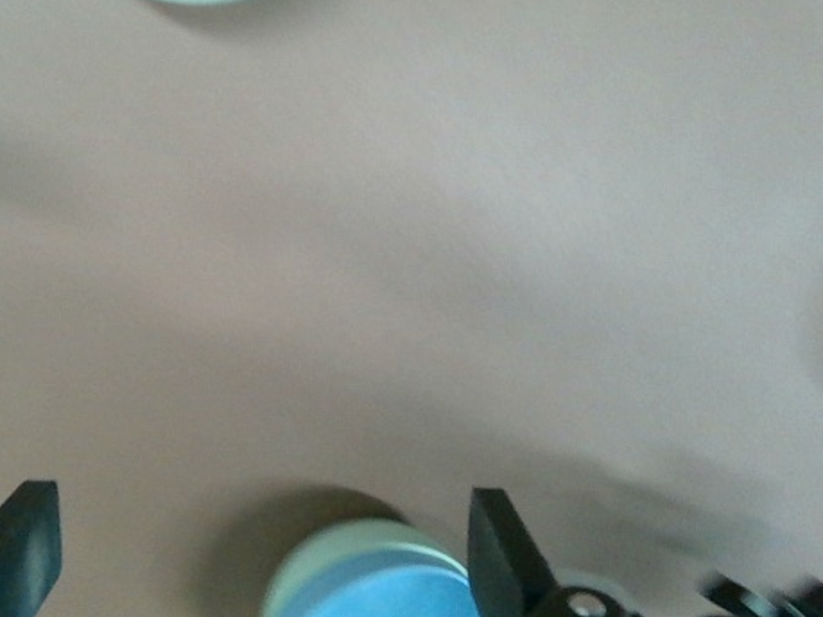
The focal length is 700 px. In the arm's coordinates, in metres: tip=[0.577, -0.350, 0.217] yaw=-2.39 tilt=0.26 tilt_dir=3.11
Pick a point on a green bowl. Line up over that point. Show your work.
Green bowl: at (339, 547)
Going straight down, the gripper lands at: (211, 268)
Error right in the picture ≈ 0.061 m
Error up in the picture ≈ -0.161 m
Picture right, in the arm's axes = (cos(yaw), sin(yaw)) = (cos(-2.39), sin(-2.39)) = (-0.731, -0.683)
Picture up, in the arm's axes = (-sin(yaw), cos(yaw)) = (0.683, -0.731)
Move = error right · picture right + error up · picture up = 0.061 · (-0.731, -0.683) + (-0.161) · (0.683, -0.731) = (-0.155, 0.076) m
New position = tip + move = (0.577, -0.350) + (-0.155, 0.076) = (0.422, -0.274) m
Distance to move = √((-0.155)² + 0.076²) = 0.173 m
Lined up already (within 0.02 m)? 0.173 ≥ 0.02, so no
